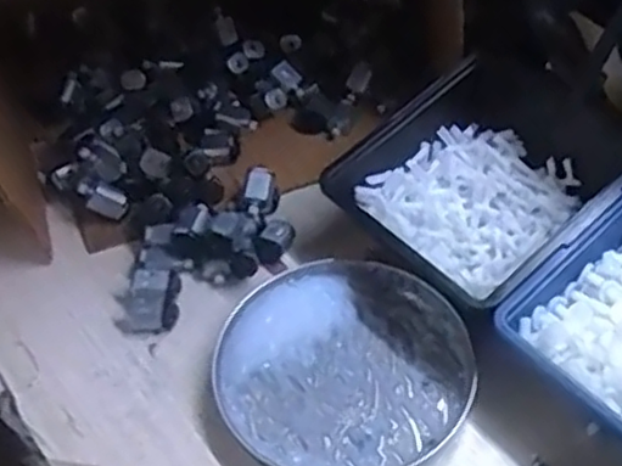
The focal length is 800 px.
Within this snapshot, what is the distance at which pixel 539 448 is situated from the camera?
0.42 meters

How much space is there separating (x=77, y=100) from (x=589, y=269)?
1.235ft

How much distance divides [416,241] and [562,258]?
0.300 feet

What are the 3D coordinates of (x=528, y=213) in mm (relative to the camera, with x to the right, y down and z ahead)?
(141, -13, 512)

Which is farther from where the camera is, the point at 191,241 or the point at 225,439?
the point at 191,241

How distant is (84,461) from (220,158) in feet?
0.73

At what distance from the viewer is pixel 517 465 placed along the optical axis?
1.373 feet

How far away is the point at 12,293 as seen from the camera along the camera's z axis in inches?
20.24

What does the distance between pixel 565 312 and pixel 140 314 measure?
24.8cm

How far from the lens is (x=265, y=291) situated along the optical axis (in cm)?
49.1

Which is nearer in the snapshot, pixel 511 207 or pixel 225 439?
pixel 225 439

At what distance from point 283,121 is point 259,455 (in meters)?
0.26

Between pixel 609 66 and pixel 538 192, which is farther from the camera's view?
pixel 538 192

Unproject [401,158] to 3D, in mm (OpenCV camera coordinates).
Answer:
(59, -49, 527)

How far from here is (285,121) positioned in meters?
0.60

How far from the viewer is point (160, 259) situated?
512 millimetres

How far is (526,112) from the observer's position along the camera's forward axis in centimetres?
53.6

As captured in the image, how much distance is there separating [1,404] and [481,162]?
1.057 feet

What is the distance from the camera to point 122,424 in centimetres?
45.0

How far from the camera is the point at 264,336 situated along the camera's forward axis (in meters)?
0.47

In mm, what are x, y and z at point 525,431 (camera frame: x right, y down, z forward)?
(116, 108, 425)
